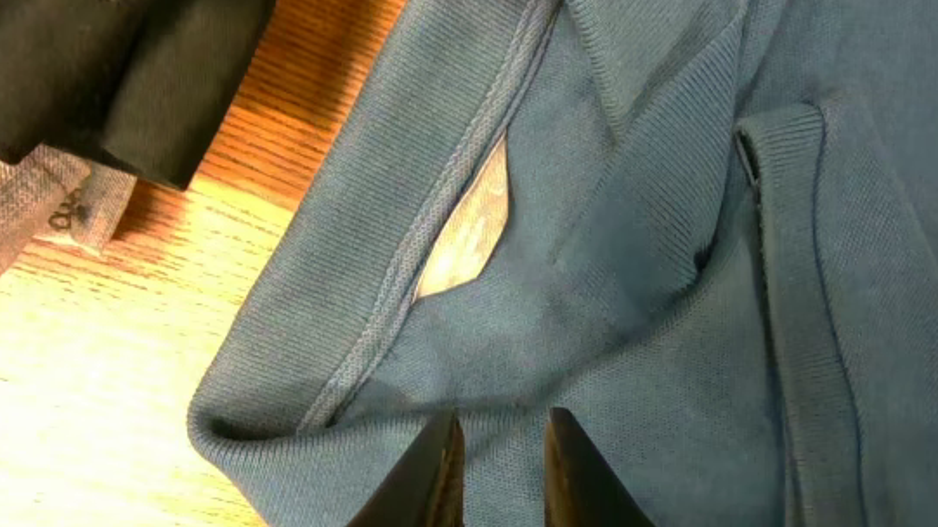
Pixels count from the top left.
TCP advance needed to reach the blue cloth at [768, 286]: 0.06 m.
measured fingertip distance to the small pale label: 0.07 m.
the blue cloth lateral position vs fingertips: 0.07 m to the right.
